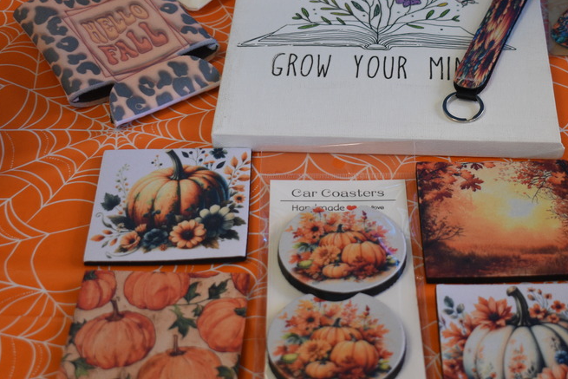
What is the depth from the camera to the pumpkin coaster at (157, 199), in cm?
69.1
